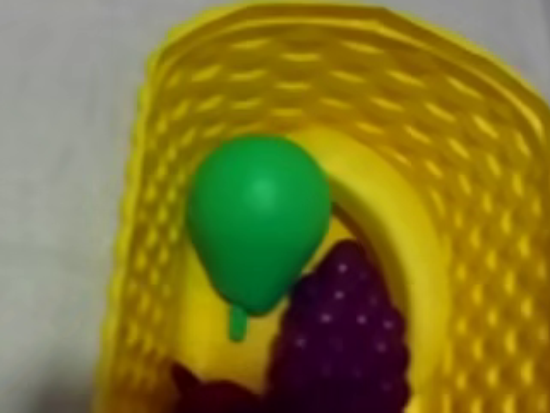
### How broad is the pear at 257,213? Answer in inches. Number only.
2.4

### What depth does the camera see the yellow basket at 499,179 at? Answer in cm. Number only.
29.4

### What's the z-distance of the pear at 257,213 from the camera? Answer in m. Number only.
0.275

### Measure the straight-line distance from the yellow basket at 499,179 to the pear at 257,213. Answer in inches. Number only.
4.6

